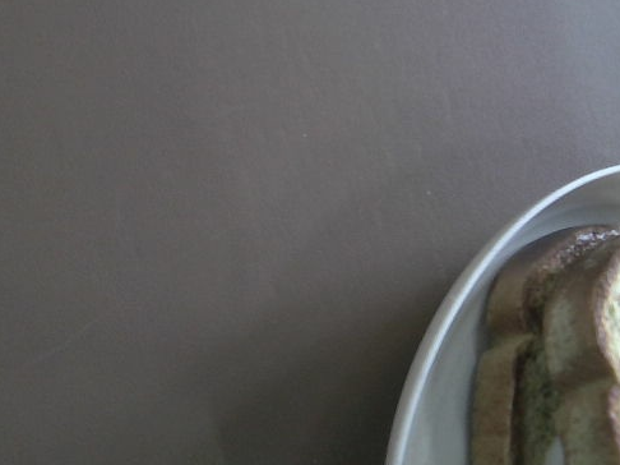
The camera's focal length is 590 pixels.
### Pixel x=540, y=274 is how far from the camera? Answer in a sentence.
The distance between the lens and pixel x=540, y=274 is 16.2 cm.

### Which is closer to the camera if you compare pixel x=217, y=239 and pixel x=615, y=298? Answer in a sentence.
Of pixel x=615, y=298 and pixel x=217, y=239, the one nearer the lens is pixel x=615, y=298.

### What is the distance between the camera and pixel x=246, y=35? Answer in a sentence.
The depth at pixel x=246, y=35 is 19.0 cm.

